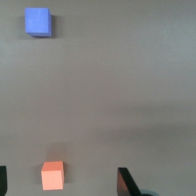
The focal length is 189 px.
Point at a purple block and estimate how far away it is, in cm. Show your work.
Location: (38, 22)
Opposite edges: (38, 8), (38, 36)
Span in the image = 36 - 8 = 28 px
Real span: about 7.0 cm
Distance = focal length * real span / span in the image = 189 * 7.0 / 28 = 47.2 cm
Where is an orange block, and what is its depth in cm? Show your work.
Location: (53, 176)
Opposite edges: (52, 161), (53, 189)
Span in the image = sqrt((53 - 52)^2 + (189 - 161)^2) = 28 px
Real span: about 8.3 cm
Distance = focal length * real span / span in the image = 189 * 8.3 / 28 = 56.0 cm
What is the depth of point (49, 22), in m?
0.493
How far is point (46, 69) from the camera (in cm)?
55.7
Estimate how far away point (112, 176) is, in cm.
62.1
